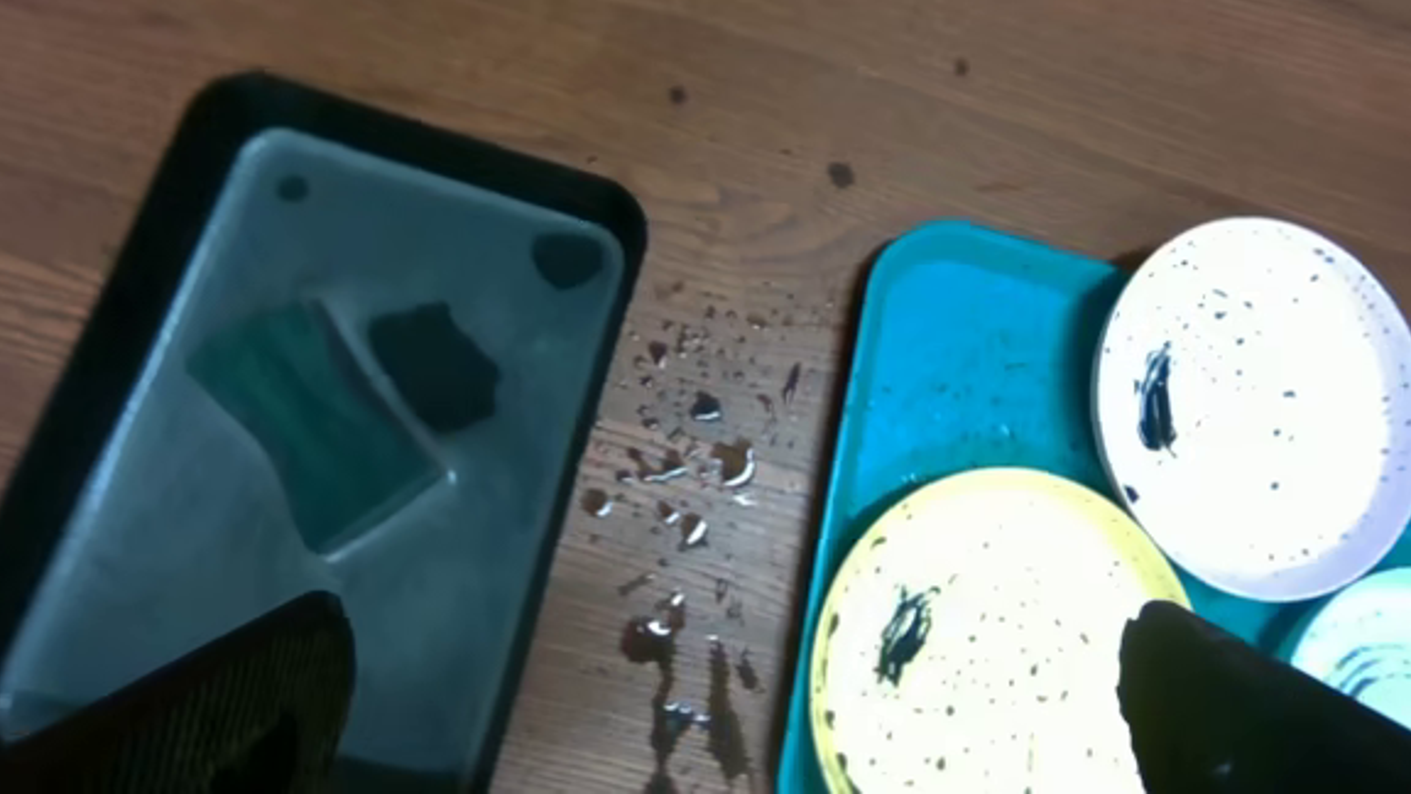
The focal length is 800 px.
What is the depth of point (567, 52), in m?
0.39
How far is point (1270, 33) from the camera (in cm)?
48.2
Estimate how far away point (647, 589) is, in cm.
34.2
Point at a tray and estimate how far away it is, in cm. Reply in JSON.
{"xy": [988, 305], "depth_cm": 39.9}
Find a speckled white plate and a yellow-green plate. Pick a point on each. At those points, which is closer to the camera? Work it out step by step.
Speckled white plate: pixel (1260, 378), depth ≈ 40.6 cm
Yellow-green plate: pixel (998, 577), depth ≈ 36.7 cm
Comparison: 36.7 < 40.6
Closer: yellow-green plate
